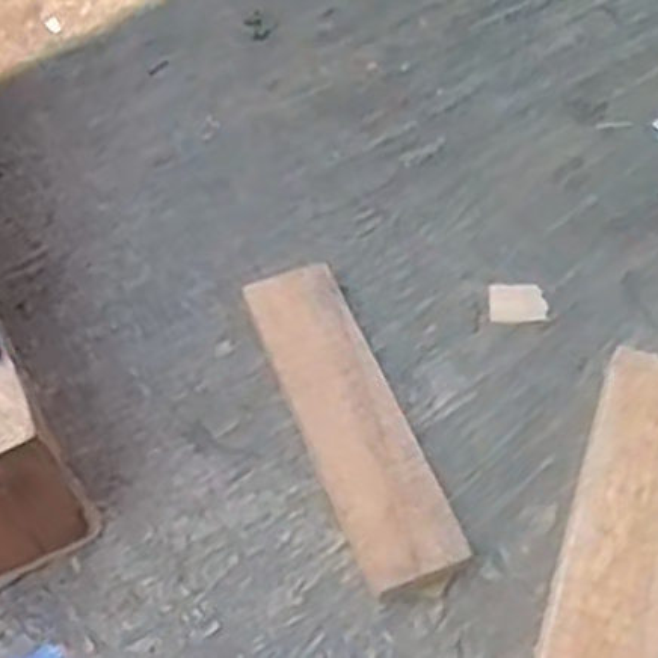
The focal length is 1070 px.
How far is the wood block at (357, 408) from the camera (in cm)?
61.9
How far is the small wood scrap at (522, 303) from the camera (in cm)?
67.6
